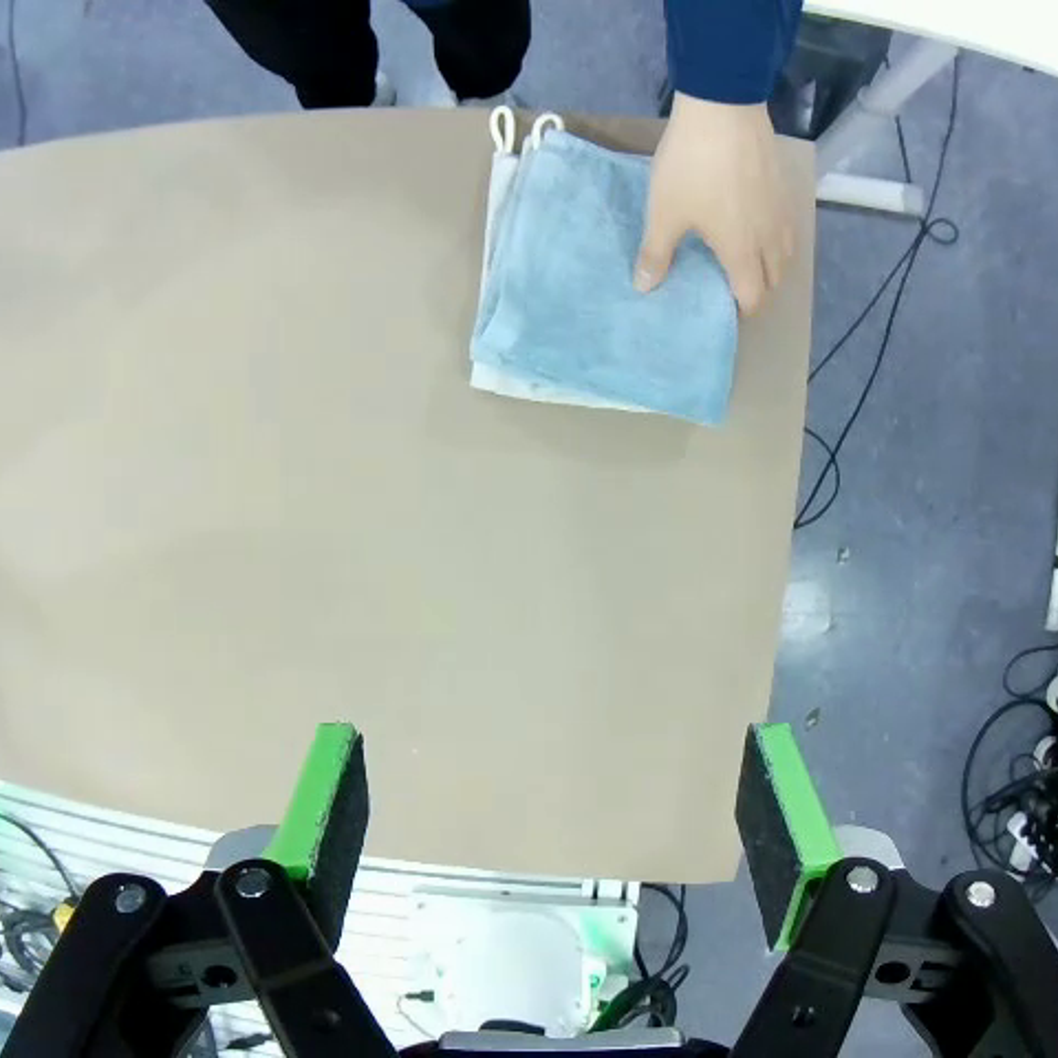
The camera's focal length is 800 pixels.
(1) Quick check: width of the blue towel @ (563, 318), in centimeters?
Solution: 16.5 centimeters
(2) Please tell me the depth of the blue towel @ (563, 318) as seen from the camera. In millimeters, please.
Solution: 503 millimeters
